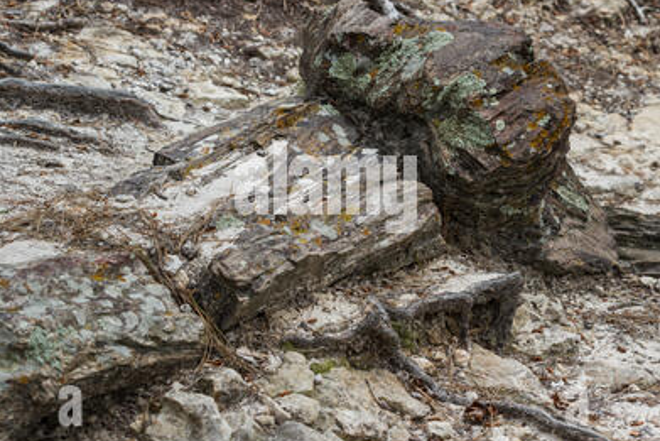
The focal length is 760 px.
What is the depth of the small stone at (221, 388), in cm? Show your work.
Edge pixels: (195, 387), (248, 388)
Actual size ≈ 27.6 cm
Apparent size = √((248 − 195)² + (388 − 387)²) = 53 px
Depth = focal length × actual size ÷ apparent size = 760 × 27.6 ÷ 53 = 395.8 cm
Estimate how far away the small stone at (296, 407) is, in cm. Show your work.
Edge pixels: (276, 398), (319, 417)
Actual size ≈ 24.1 cm
Apparent size = √((319 − 276)² + (417 − 398)²) = 47 px
Depth = focal length × actual size ÷ apparent size = 760 × 24.1 ÷ 47 = 389.7 cm
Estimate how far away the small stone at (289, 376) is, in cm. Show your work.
Edge pixels: (266, 375), (315, 375)
Actual size ≈ 27.1 cm
Apparent size = 315 − 266 = 49 px
Depth = focal length × actual size ÷ apparent size = 760 × 27.1 ÷ 49 = 420.3 cm
